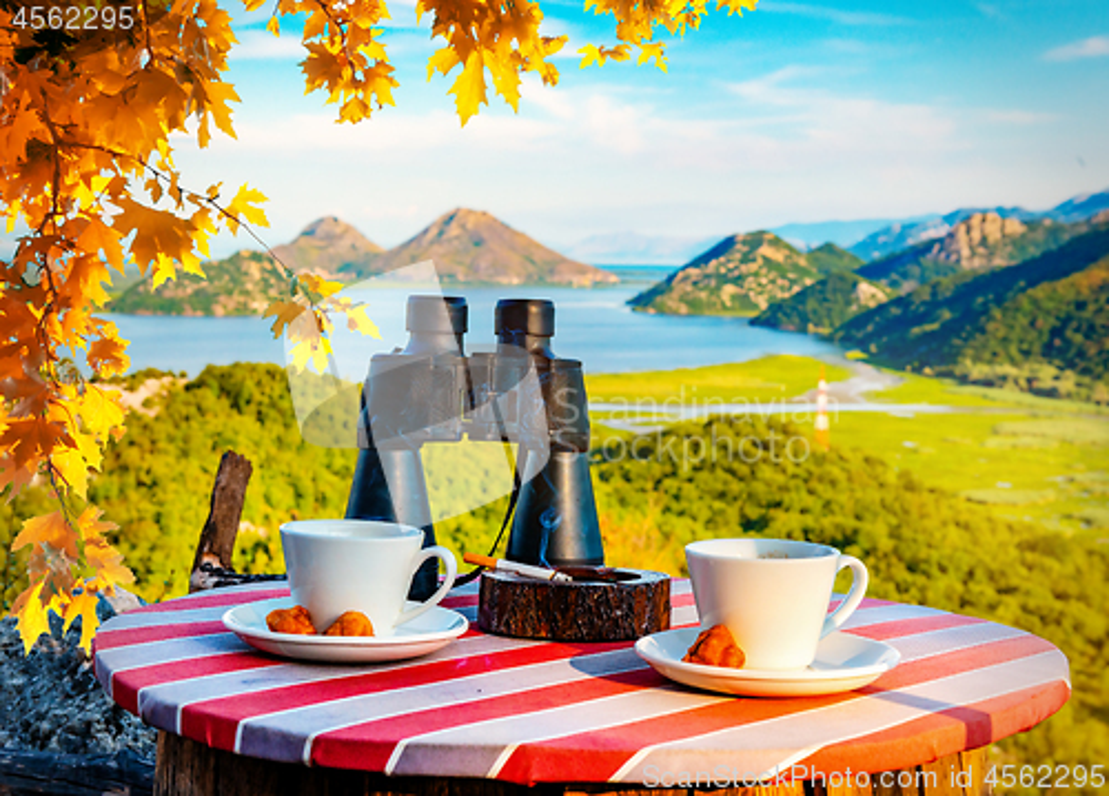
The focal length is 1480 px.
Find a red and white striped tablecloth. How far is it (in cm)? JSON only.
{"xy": [568, 701], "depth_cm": 81.6}
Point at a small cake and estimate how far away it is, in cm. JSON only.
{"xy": [715, 648], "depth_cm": 83.8}
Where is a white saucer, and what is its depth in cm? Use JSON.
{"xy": [810, 681], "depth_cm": 81.1}
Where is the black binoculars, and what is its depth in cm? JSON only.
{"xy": [480, 415], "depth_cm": 108.4}
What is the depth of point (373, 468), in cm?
106.1
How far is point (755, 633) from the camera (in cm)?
84.4
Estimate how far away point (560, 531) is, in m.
1.062
